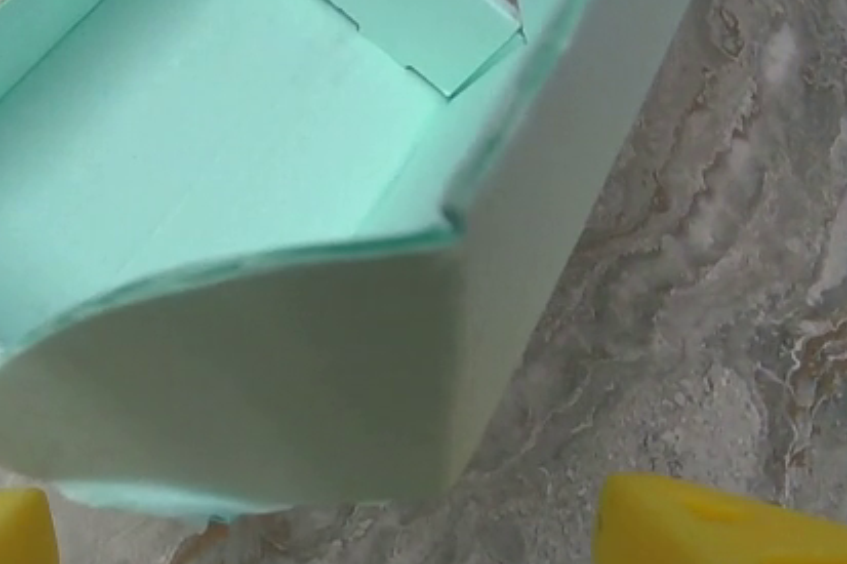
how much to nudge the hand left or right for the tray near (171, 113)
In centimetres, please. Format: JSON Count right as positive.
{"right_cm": -3.9}
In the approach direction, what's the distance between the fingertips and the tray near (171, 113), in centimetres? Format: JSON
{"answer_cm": 13.9}
